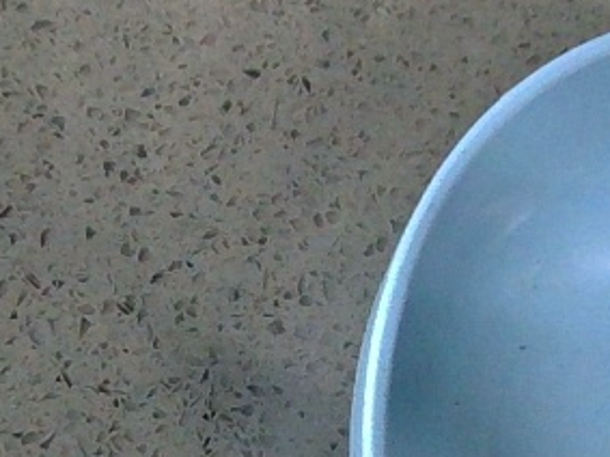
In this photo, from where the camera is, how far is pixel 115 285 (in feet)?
0.522

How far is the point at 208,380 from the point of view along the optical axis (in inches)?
6.22

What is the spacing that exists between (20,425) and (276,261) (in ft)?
0.187

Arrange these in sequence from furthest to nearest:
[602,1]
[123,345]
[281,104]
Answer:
[602,1] → [281,104] → [123,345]

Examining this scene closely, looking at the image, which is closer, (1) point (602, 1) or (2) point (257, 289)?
(2) point (257, 289)

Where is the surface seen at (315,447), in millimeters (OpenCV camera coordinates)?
(2, 40, 159)

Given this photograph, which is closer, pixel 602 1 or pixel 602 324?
pixel 602 324

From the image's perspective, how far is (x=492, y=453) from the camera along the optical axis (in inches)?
6.54

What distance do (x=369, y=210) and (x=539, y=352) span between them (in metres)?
0.043

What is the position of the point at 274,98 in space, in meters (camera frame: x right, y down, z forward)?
(-0.007, -0.027, 0.179)

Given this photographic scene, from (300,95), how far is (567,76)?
0.219 ft

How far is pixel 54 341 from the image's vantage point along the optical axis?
0.153 metres

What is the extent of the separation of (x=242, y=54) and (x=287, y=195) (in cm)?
3.2

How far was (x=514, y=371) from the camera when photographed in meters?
0.172

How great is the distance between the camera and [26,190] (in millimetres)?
160

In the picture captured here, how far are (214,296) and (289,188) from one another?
27 millimetres

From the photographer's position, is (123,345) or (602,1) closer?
(123,345)

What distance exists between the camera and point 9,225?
0.158 metres

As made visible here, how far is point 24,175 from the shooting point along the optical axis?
0.529 ft

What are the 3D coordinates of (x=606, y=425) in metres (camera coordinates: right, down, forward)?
(0.057, 0.038, 0.173)

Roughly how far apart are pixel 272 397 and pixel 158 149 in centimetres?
5.3

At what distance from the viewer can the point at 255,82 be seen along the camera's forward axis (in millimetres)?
179

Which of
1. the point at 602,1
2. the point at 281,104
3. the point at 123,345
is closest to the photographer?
the point at 123,345
